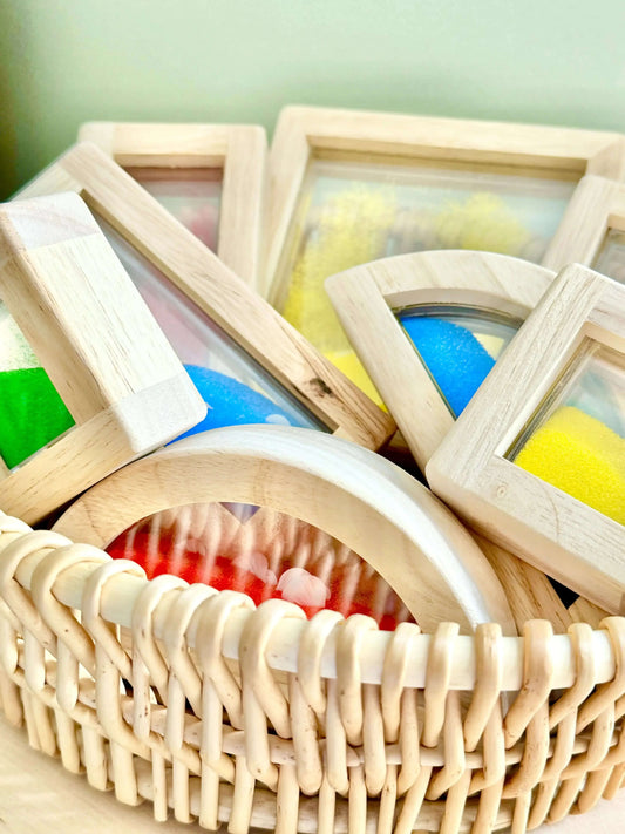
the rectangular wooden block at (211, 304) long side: 0.15 meters.
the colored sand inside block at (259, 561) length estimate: 0.08 meters.
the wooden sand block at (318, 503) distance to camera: 0.33 meters.
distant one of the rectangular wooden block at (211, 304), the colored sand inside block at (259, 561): The rectangular wooden block.
